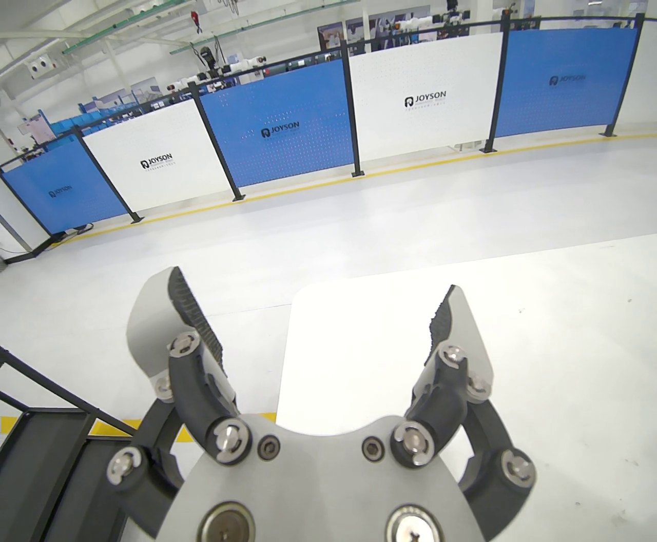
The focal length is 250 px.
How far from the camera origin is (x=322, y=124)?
2.50 m

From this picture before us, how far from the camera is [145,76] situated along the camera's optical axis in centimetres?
417.1

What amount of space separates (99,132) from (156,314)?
12.005 ft

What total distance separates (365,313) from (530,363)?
24.0 centimetres

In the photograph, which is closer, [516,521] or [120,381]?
[516,521]

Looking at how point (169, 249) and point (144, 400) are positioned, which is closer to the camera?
point (144, 400)

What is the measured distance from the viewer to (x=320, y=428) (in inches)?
12.14

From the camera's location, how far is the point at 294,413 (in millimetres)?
329

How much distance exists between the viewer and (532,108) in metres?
2.34

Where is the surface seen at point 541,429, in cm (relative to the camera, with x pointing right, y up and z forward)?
(25.4, -17.4, 25.9)

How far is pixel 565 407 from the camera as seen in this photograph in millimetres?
268

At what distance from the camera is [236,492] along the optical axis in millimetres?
51

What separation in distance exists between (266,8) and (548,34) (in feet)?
14.02

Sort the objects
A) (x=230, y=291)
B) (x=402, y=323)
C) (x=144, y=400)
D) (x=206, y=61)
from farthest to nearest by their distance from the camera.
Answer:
1. (x=206, y=61)
2. (x=230, y=291)
3. (x=144, y=400)
4. (x=402, y=323)

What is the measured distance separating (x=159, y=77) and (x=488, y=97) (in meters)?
5.32

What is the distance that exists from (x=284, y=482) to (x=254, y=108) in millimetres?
3000

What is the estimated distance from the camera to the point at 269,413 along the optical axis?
3.629ft

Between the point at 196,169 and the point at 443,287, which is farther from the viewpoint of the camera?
the point at 196,169

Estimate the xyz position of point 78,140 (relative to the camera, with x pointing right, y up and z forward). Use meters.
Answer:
(-2.623, 1.492, 2.452)

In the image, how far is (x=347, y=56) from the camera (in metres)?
2.09

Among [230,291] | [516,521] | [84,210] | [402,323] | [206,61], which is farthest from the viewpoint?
[206,61]

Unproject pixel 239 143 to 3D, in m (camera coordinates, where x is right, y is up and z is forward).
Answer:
(-0.880, 1.465, 2.644)

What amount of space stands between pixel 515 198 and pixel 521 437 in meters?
2.22
